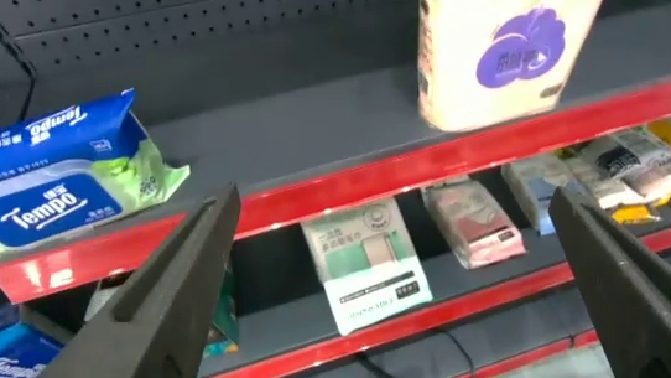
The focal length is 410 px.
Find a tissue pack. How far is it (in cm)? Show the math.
Position in the image: (68, 169)
Opposite edges: (49, 116), (86, 226)
Apparent span = sqrt((86 - 49)^2 + (226 - 116)^2) = 116 px
Physical span: about 9.6 cm
Distance = focal length * physical span / apparent span = 410 * 9.6 / 116 = 33.9 cm
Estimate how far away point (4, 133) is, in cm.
30.1
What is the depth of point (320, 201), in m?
0.41
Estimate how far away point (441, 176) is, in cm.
43.0
